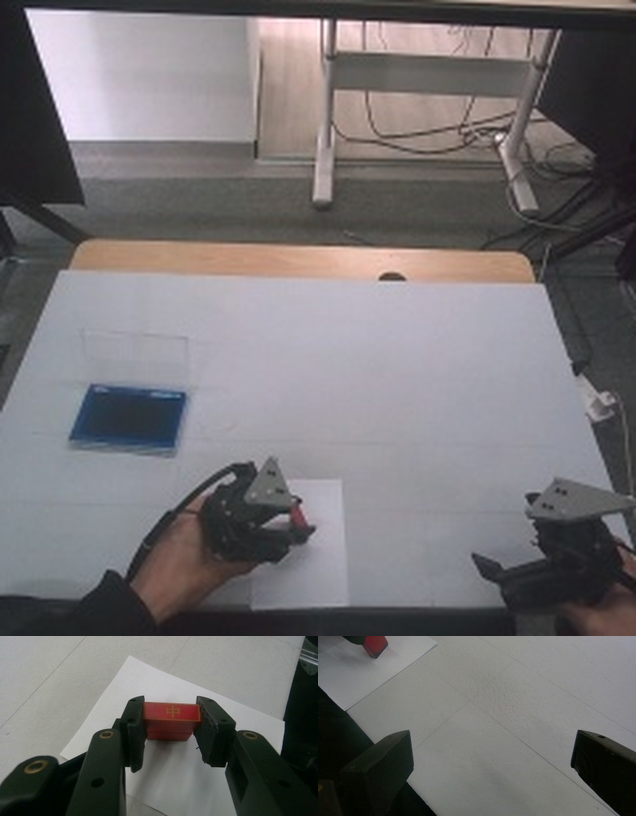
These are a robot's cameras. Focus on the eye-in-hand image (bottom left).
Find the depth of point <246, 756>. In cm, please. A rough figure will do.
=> Approximately 7 centimeters.
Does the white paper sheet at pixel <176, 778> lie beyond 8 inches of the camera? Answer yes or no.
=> No.
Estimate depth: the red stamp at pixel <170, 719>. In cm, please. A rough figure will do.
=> Approximately 10 centimeters.
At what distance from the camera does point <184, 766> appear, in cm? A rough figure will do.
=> Approximately 12 centimeters.
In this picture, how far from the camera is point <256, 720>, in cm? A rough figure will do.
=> Approximately 14 centimeters.
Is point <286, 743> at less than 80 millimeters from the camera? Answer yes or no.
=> No.
